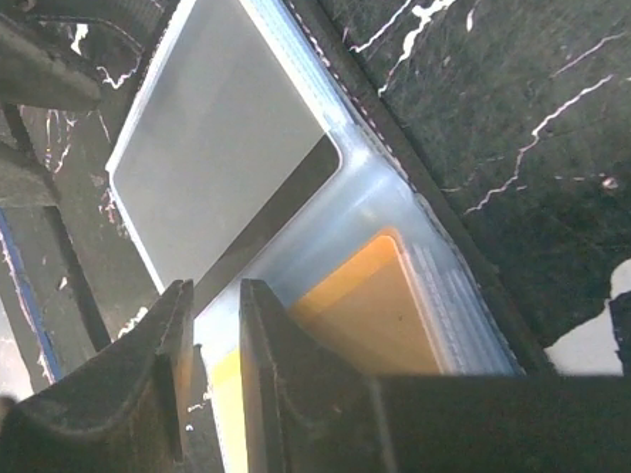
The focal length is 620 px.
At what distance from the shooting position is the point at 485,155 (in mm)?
107

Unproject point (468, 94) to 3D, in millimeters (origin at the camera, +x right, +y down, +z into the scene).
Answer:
(25, -24, 107)

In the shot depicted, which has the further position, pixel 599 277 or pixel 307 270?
pixel 307 270

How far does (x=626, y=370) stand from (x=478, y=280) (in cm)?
2.5

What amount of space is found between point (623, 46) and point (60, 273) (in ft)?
0.881

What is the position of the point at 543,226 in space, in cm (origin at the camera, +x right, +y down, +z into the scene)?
(3.5, -0.2, 10.3)

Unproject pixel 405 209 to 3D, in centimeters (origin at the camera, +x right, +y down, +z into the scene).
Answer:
(1.6, -0.5, 11.3)

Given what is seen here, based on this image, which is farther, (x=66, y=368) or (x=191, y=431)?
(x=66, y=368)

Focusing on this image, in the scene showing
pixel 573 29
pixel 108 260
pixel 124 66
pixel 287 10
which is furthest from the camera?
pixel 108 260

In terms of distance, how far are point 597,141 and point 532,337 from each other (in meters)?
0.034

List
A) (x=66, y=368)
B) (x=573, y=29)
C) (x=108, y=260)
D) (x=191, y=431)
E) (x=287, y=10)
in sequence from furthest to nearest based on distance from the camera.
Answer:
(x=66, y=368) > (x=108, y=260) > (x=191, y=431) > (x=287, y=10) > (x=573, y=29)

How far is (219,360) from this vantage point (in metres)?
0.169

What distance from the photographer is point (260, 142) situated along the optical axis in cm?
13.4

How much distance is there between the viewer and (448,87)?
0.109 m

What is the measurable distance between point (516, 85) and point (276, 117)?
48 mm

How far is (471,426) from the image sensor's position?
0.112 ft

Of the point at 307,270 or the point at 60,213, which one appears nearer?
the point at 307,270

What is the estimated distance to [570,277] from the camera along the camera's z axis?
0.102m

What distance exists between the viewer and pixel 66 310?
29.6 cm

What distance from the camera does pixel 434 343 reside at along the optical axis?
107 millimetres

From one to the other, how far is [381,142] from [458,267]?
0.026 m

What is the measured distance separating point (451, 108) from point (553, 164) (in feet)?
0.065

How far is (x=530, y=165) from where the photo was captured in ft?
0.335
